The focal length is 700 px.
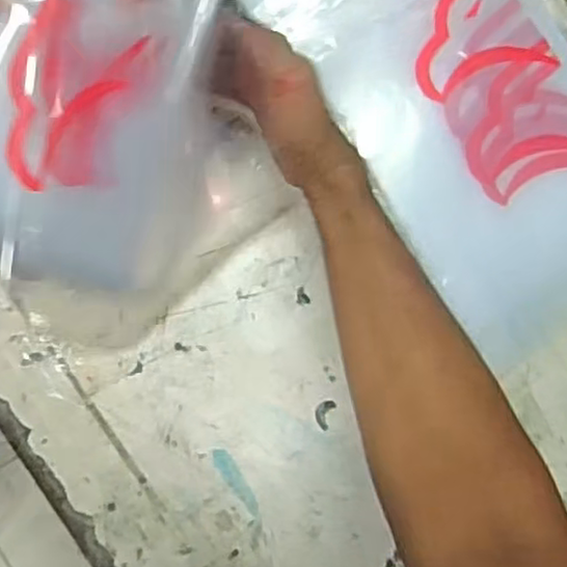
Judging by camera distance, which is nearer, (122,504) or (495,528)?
(495,528)

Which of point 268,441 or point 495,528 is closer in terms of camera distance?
point 495,528

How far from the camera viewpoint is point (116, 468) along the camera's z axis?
53.0 centimetres

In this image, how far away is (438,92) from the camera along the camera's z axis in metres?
0.55

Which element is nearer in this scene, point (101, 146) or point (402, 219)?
point (101, 146)

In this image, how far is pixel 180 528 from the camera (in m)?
0.53

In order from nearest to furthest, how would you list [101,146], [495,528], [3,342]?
[495,528] < [101,146] < [3,342]

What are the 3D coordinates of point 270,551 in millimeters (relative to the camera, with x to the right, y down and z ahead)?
(-10, 195, 537)

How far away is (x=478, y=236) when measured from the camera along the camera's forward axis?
1.831ft

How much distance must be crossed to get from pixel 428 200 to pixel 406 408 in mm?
225

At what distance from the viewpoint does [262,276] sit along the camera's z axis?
1.798 ft

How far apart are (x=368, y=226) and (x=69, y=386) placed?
0.27m

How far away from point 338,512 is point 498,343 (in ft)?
0.59

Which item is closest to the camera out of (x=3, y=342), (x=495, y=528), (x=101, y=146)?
(x=495, y=528)

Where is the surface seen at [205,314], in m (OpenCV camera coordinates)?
(-0.061, 0.023, 0.541)

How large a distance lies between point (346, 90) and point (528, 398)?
0.916 ft

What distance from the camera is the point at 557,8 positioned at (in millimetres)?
571

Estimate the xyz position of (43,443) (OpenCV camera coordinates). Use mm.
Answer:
(-178, 117, 525)

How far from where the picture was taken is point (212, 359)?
1.778ft

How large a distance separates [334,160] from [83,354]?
0.823 ft

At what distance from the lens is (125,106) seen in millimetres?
418

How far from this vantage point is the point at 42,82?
45.7 cm

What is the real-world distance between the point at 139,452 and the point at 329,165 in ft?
0.87
